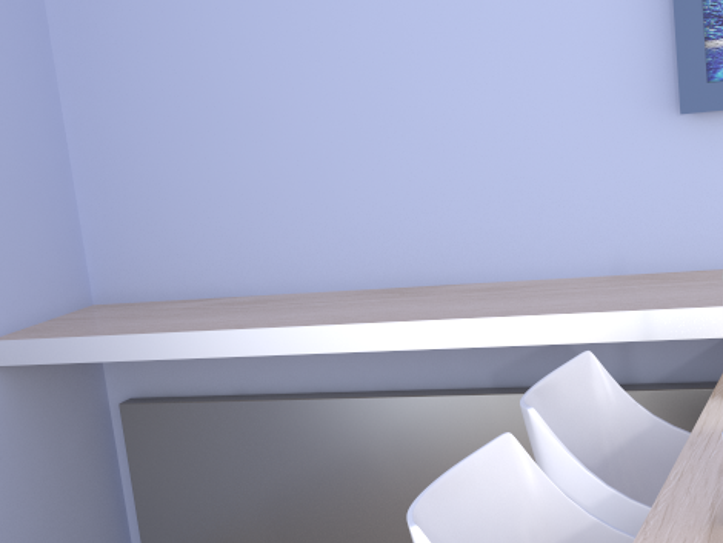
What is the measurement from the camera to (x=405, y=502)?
3.34 metres

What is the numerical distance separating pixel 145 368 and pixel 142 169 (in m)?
0.53

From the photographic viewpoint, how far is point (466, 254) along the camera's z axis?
3267 millimetres

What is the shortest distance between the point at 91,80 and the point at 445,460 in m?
1.33

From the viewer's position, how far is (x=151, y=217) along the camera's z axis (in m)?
3.56

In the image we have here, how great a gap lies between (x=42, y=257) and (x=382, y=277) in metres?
0.87

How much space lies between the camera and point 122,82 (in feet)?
11.6

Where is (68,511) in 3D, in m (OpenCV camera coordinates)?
(-0.76, 0.62, 3.50)

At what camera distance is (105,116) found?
3.56 metres

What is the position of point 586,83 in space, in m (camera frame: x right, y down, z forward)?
(0.51, -0.42, 3.10)

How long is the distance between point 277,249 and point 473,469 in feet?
5.07

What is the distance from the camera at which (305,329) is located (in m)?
2.94

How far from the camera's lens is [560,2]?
10.1ft

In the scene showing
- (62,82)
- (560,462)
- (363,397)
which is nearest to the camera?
(560,462)

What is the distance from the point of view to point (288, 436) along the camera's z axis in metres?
3.43

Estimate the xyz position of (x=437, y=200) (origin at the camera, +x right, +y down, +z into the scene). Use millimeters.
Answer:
(182, -167, 3272)

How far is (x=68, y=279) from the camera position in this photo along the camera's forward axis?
3.58 meters

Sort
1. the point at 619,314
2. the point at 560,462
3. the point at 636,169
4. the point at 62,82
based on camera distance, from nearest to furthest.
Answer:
1. the point at 560,462
2. the point at 619,314
3. the point at 636,169
4. the point at 62,82

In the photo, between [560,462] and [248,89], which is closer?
[560,462]

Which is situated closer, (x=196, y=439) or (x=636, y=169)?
(x=636, y=169)

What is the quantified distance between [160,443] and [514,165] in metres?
1.19

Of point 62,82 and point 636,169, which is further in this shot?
point 62,82

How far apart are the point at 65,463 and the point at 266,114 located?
1.03m
